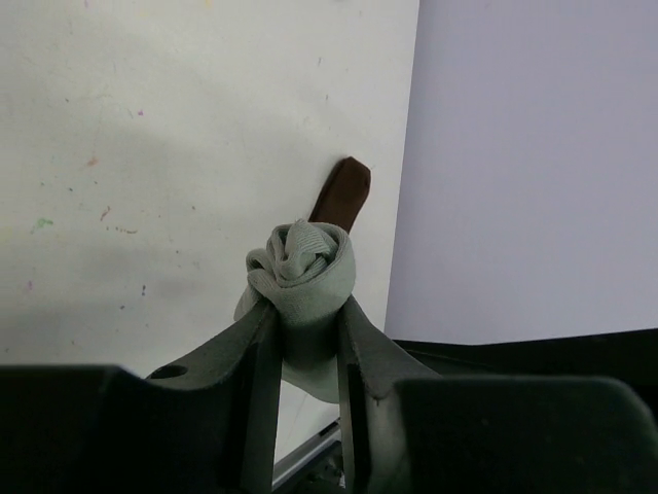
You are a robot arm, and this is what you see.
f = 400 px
From this vantage point, how far off is the spot at pixel (284, 46)? Use cm. Number only.
=> 34.0
Compared with the spot at pixel (502, 326), is the spot at pixel (338, 320) farther from the camera? True or false?
=> False
Estimate the distance between the camera and the spot at pixel (215, 53). Use cm. Number only.
=> 27.3
Estimate the extra distance from the camera to the spot at pixel (183, 234) compared with the spot at pixel (23, 364). Use cm. Number only.
=> 7.8
Tell me how far into the scene the spot at pixel (290, 210) sits, measured from the camera. Use cm. Number only.
=> 37.5
